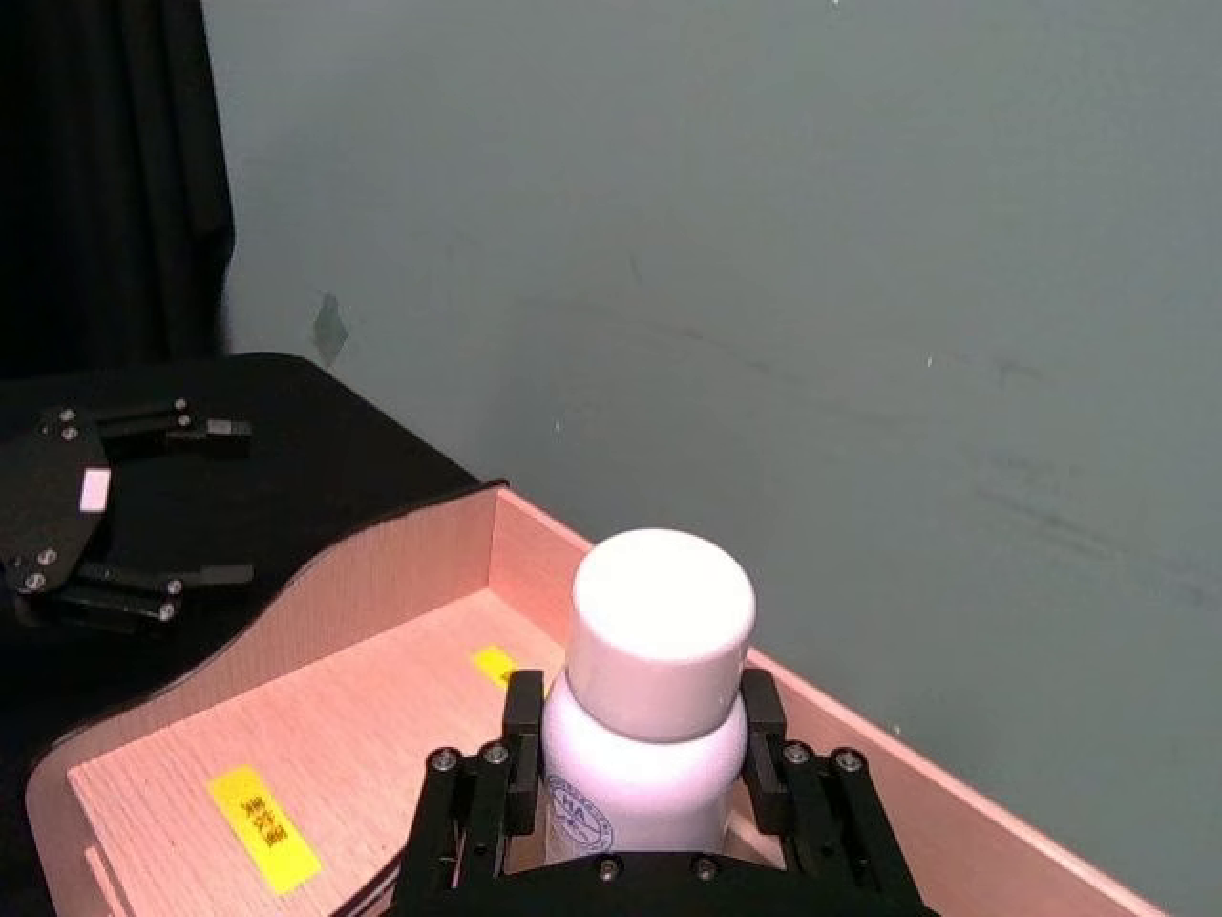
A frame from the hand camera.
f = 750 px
> Does the width of the white cap exceed 0.014 meters? Answer in JSON.
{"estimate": true}
> What is the depth value of the white cap (m)? No need to be exact. Answer in JSON.
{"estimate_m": 0.13}
